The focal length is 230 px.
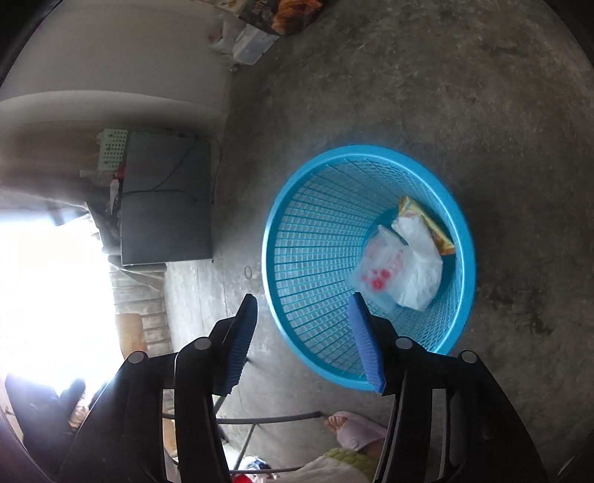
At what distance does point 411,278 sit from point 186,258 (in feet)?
2.794

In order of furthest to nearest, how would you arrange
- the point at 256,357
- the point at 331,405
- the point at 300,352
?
the point at 256,357 → the point at 331,405 → the point at 300,352

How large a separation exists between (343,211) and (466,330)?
30.6 cm

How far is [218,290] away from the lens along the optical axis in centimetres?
95.6

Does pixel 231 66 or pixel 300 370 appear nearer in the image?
pixel 300 370

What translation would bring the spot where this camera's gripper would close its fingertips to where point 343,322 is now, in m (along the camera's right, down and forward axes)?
(0.056, 0.069, 0.172)

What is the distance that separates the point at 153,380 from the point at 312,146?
581mm

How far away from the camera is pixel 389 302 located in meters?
0.349

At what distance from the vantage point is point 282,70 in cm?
62.5

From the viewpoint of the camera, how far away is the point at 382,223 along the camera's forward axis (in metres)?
0.374

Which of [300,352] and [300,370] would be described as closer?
[300,352]

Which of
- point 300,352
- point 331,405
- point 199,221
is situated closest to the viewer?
point 300,352

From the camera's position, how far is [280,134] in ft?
2.086

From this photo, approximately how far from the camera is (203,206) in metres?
0.928

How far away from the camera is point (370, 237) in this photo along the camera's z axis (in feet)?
1.262

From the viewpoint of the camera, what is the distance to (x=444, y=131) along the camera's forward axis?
32.2 cm

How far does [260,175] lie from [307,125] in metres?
0.231

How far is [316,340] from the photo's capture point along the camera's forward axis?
27.4 centimetres

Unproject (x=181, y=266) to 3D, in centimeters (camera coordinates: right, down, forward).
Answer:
(-82.1, 14.0, 139.0)

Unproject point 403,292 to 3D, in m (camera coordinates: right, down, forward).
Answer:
(0.156, 0.072, 0.327)

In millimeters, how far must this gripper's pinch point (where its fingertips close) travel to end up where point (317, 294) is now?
202

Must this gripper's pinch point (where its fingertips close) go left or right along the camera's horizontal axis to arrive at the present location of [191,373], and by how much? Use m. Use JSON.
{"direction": "left", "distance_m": 0.038}

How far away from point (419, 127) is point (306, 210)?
11.20 inches

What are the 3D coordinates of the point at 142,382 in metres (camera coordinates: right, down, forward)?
(-0.056, 0.048, 0.054)

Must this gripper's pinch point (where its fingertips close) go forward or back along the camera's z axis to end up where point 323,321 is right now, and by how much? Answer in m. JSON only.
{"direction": "forward", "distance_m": 0.169}

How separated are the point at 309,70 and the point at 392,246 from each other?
0.576 metres

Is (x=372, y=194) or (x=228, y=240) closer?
(x=372, y=194)
